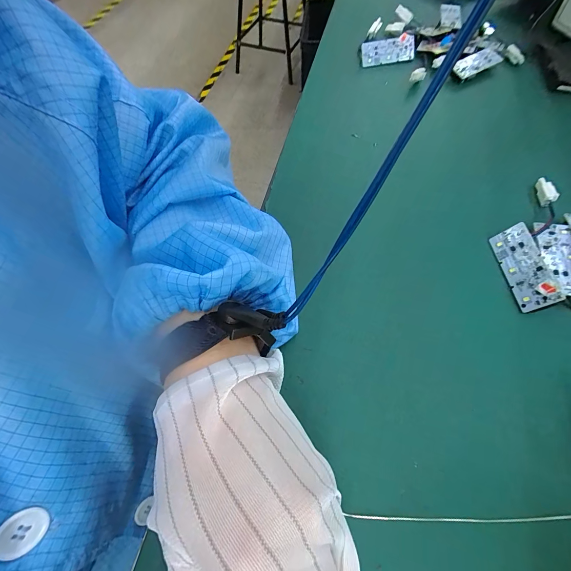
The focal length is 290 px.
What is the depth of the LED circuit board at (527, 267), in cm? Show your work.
Endpoints: (512, 226), (547, 307)
Physical span ≈ 6.3 cm
Span in the image = √((547 - 512)² + (307 - 226)²) = 88 px
Distance = focal length × physical span / span in the image = 290 × 6.3 / 88 = 20.8 cm
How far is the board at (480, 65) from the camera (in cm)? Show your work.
Endpoints: (454, 74), (498, 53)
Physical span ≈ 5.7 cm
Span in the image = √((498 - 454)² + (74 - 53)²) = 49 px
Distance = focal length × physical span / span in the image = 290 × 5.7 / 49 = 33.7 cm
